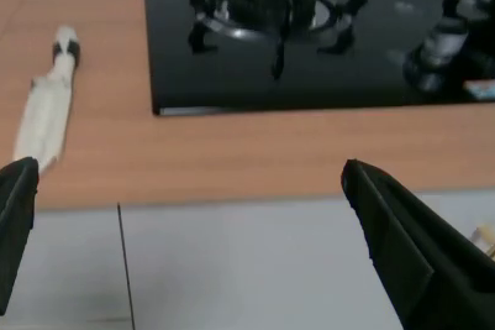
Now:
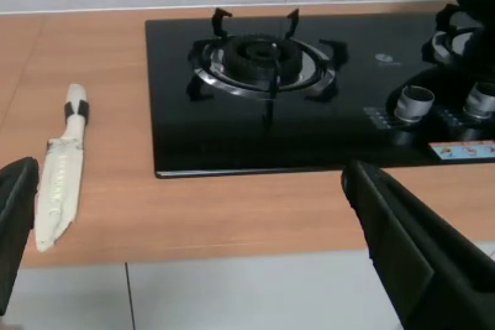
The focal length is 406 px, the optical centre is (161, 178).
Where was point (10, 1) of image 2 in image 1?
out of view
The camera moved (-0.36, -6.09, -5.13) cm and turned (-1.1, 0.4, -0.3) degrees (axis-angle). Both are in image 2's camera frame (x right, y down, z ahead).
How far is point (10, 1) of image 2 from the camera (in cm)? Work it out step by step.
In image 1: out of view, so can't triangulate
Depth by eye ≈ 74.3 cm
